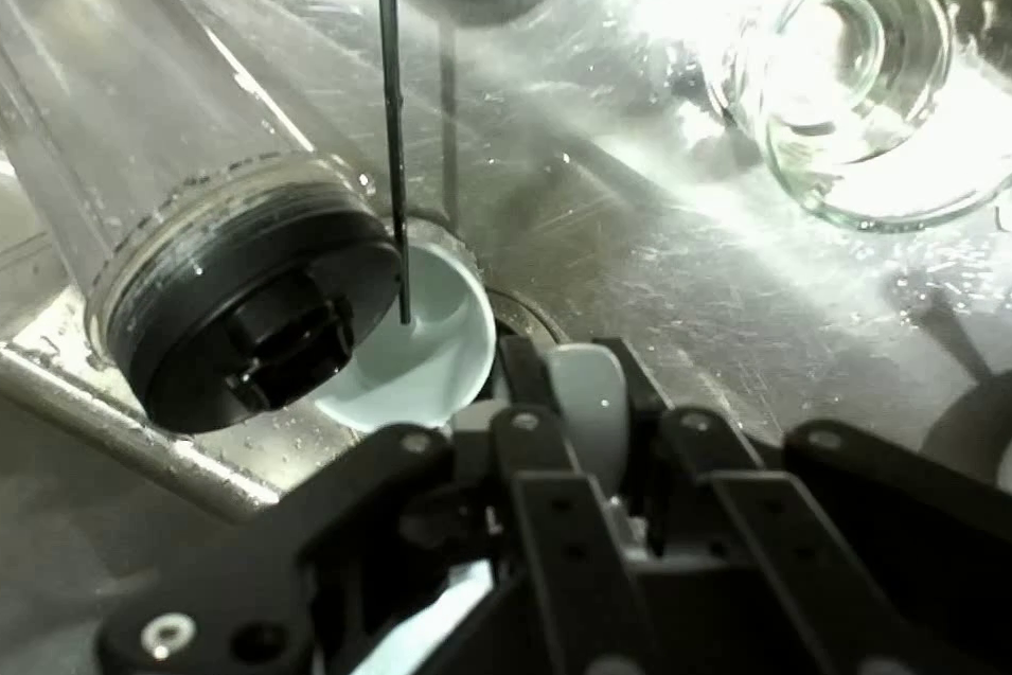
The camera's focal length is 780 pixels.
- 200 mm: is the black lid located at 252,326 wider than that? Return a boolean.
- False
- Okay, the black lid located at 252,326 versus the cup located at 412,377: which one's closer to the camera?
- The black lid.
